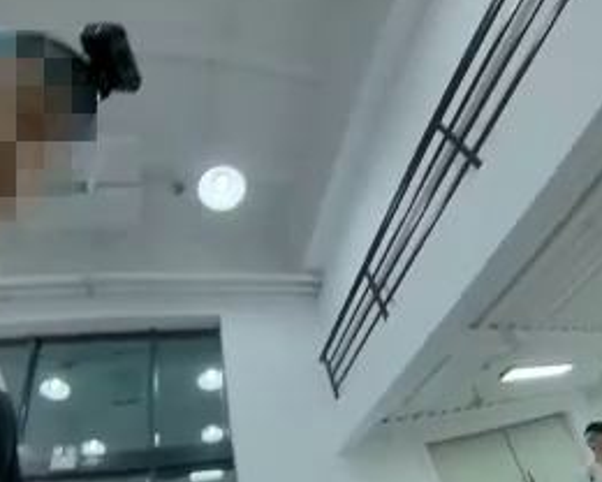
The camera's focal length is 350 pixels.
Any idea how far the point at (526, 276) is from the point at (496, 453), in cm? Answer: 308 cm
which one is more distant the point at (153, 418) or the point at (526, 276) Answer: the point at (153, 418)
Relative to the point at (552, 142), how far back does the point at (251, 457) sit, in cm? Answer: 159 cm
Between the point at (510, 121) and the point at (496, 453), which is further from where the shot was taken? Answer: the point at (496, 453)
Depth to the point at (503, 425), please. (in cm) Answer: 403 cm
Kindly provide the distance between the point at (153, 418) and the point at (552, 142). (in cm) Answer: 428 cm
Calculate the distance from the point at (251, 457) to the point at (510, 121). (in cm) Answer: 362 cm
